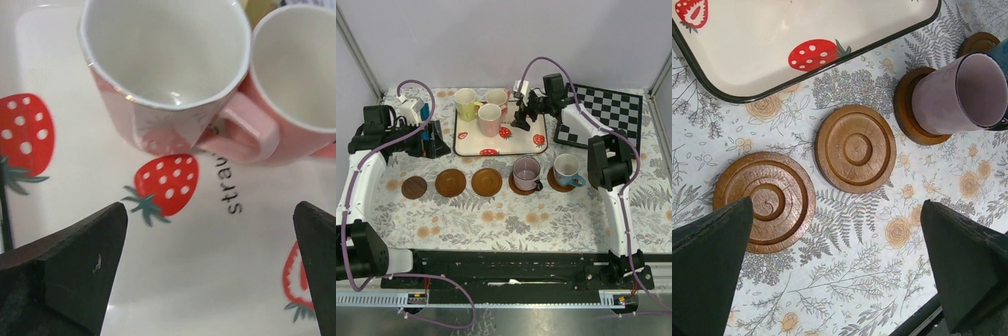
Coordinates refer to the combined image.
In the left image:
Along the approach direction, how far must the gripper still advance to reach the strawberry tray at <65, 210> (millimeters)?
About 38 mm.
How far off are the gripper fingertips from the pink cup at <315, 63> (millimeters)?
About 129 mm.
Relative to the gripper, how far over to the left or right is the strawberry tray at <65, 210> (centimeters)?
10.6 cm left.
